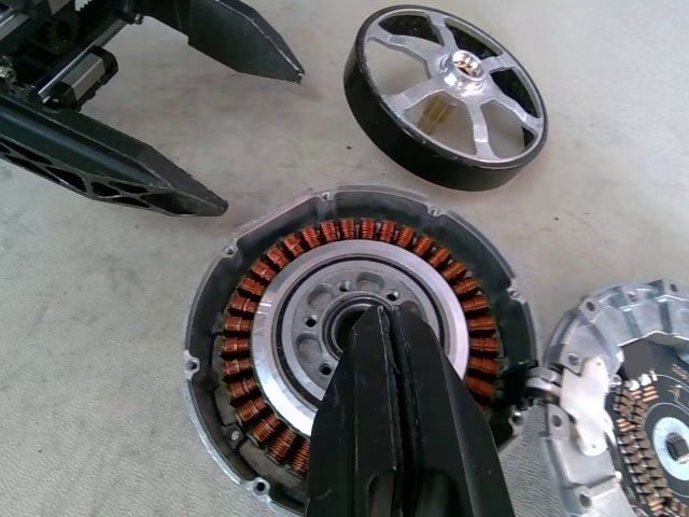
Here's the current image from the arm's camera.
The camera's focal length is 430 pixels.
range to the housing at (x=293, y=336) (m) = 0.108
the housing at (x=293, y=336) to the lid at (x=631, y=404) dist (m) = 0.090
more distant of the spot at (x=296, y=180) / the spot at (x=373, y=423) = spot at (x=296, y=180)
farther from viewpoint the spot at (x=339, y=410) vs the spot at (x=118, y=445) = spot at (x=118, y=445)
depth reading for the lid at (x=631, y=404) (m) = 0.111
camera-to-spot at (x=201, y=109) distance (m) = 0.179
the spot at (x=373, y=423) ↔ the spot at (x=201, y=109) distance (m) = 0.158
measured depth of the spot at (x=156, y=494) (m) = 0.108
